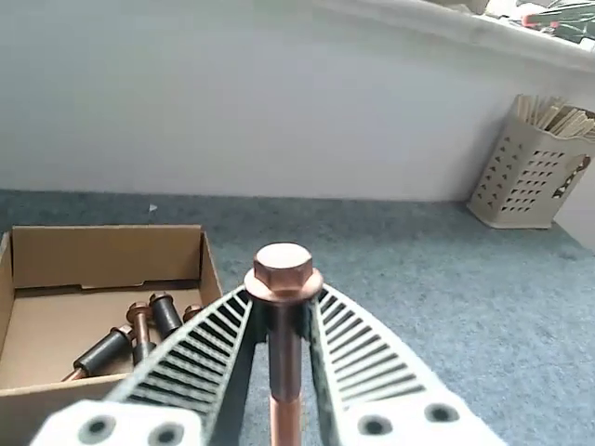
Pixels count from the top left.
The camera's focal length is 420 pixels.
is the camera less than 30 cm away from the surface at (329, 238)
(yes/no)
No.
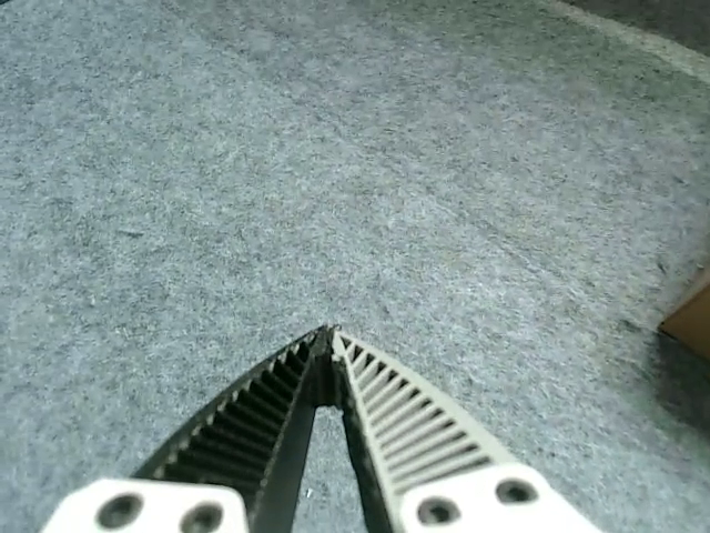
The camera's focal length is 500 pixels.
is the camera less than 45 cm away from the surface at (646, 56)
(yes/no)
Yes.
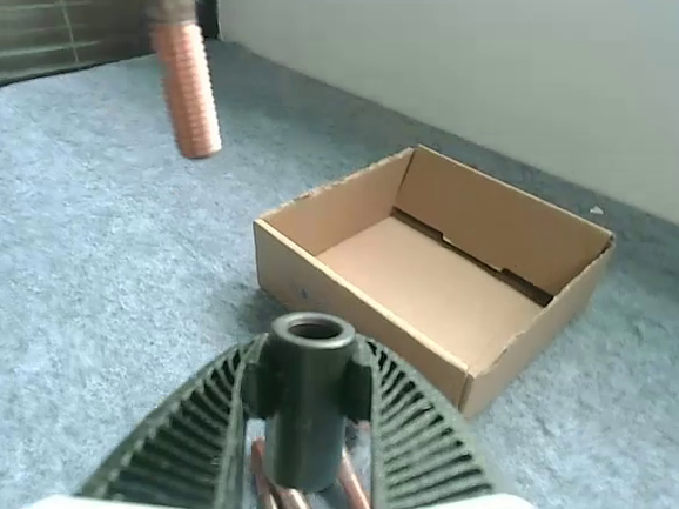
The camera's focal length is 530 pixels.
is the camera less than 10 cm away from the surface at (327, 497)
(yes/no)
No.
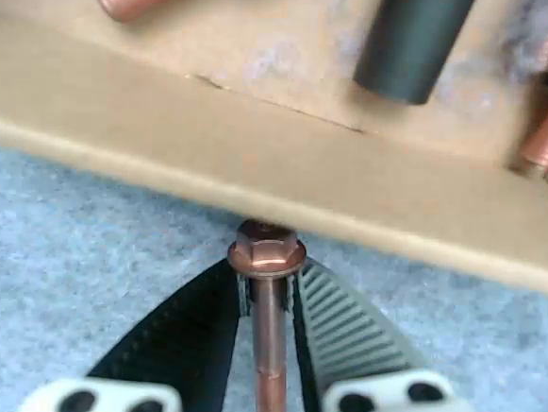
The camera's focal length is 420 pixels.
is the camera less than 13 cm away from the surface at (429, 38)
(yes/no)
Yes.
